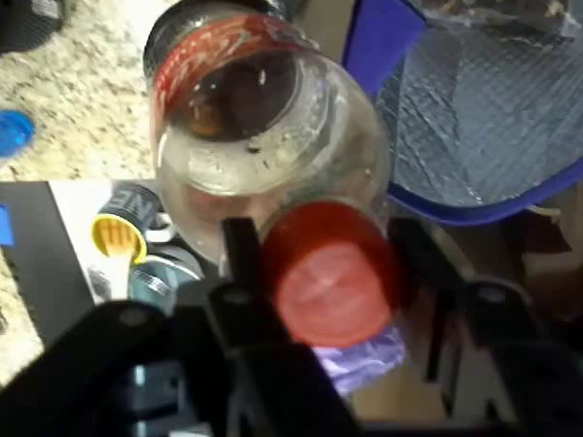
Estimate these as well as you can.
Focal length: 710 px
Q: Distance of the blue bag near x=528, y=128 from the lens? Give it in inches.
A: About 26.1 inches.
Q: Depth estimate for the Coca-Cola bottle near x=273, y=128, please. Give it in inches.
A: About 7.8 inches.
Q: Is the gap between the camera and the spot at x=73, y=267 smaller than 64 inches? Reply YES or NO.
A: YES.
Q: Is the camera closer to the spot at x=346, y=224 than to the spot at x=230, y=102? Reply YES or NO.
A: YES.
Q: How do the spot at x=549, y=145 and the spot at x=35, y=280 compare, which is closer to the camera?
A: The spot at x=549, y=145.
Q: How far away does the spot at x=180, y=390 sit from the point where this was shot? Give it in inches.
A: About 4.7 inches.
